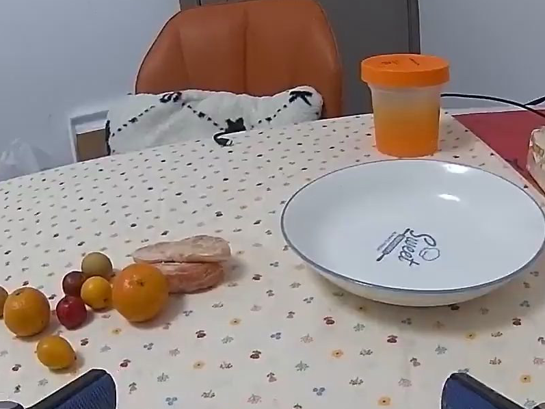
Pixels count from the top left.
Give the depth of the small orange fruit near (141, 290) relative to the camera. 34.9 centimeters.
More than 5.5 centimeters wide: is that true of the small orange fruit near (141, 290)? No.
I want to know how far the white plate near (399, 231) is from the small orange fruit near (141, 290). 21.3 centimeters.
